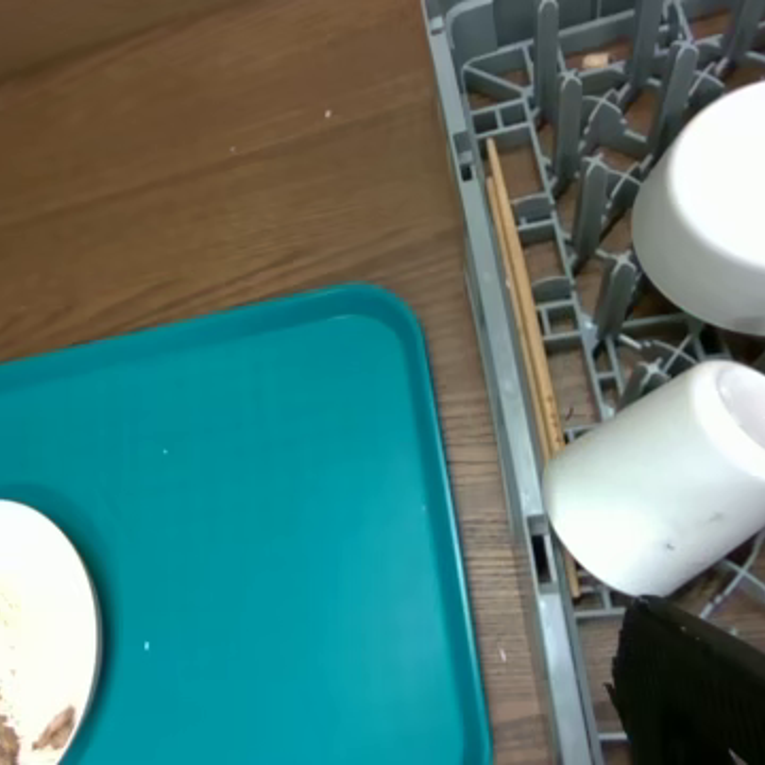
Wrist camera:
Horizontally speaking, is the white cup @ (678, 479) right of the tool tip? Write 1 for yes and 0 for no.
1
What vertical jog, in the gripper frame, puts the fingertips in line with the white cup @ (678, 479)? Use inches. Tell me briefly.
It's 2.6in down.
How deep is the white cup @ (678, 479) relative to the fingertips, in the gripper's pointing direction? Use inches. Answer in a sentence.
The axial distance from the jaws to the white cup @ (678, 479) is 5.6in.
